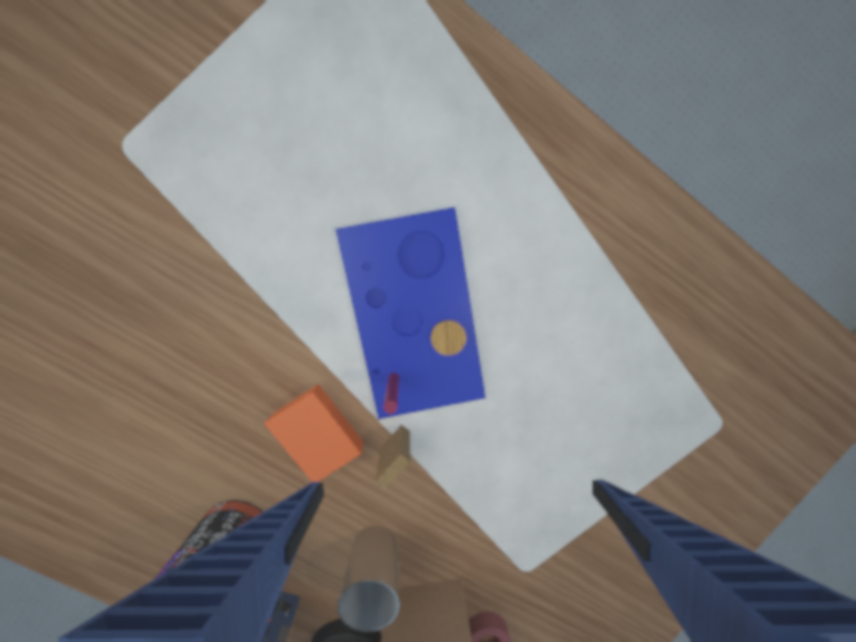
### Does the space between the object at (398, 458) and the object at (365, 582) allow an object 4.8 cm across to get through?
yep

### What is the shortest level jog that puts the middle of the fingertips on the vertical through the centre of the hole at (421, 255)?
~8.6 cm

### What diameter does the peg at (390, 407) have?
~1.1 cm

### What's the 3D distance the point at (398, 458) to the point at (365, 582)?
~17.1 cm

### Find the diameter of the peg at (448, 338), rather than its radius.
~3.4 cm

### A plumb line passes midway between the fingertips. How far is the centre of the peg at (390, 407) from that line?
~4.6 cm

